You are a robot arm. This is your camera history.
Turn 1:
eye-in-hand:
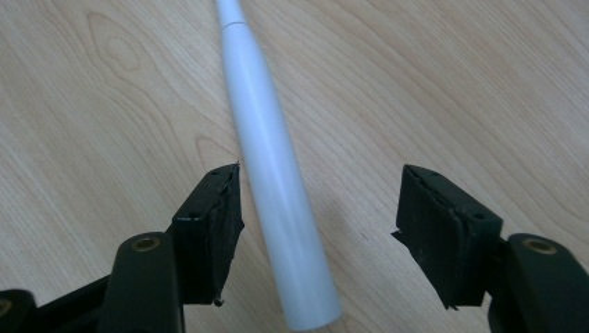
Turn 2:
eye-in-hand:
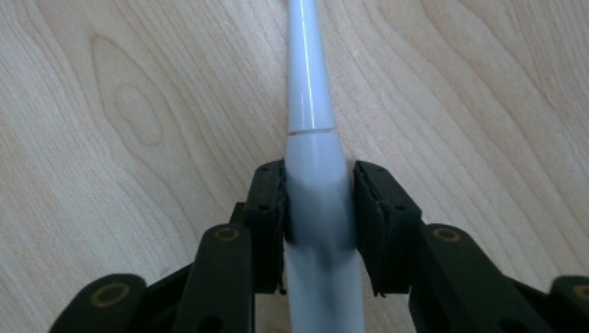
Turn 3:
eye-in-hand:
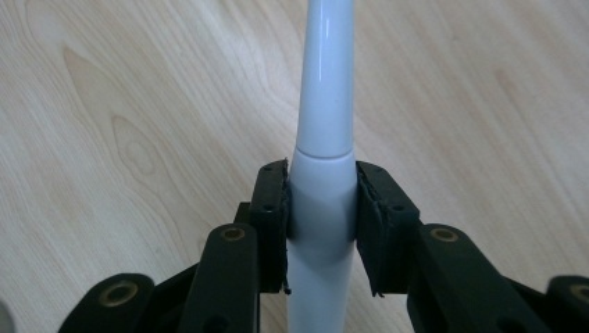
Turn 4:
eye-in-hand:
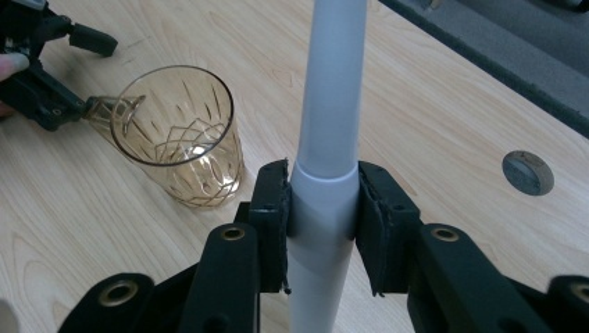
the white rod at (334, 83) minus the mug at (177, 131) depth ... -0.191 m
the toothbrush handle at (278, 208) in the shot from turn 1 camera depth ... 0.137 m
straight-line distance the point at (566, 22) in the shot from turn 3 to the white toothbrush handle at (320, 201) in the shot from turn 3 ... 0.237 m
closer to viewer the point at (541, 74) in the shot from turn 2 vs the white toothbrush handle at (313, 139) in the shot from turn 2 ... the white toothbrush handle at (313, 139) in the shot from turn 2
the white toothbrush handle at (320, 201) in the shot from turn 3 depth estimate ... 0.085 m
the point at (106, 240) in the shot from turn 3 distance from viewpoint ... 0.189 m
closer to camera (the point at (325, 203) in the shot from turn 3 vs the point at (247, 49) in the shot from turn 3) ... the point at (325, 203) in the shot from turn 3
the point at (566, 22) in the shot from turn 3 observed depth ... 0.203 m
